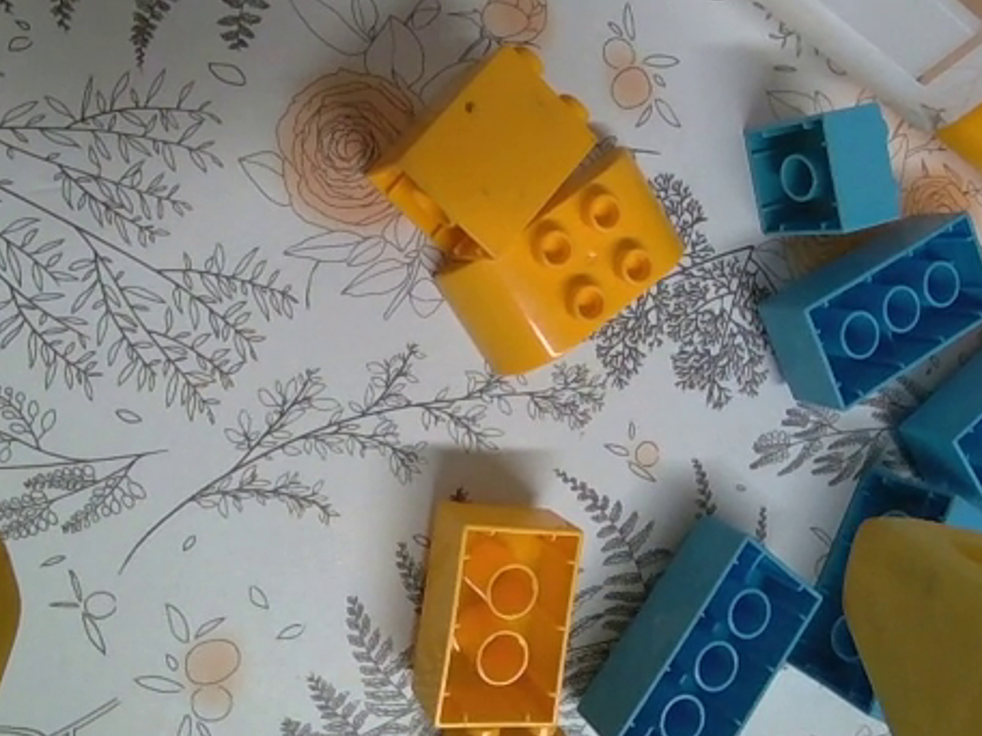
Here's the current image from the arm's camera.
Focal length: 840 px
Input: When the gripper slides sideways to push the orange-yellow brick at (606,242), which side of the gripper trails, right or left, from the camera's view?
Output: left
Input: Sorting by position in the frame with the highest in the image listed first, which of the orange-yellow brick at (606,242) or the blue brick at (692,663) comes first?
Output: the orange-yellow brick
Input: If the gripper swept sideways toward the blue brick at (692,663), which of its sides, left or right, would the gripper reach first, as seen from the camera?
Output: left
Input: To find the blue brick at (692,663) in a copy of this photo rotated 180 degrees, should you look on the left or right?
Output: left
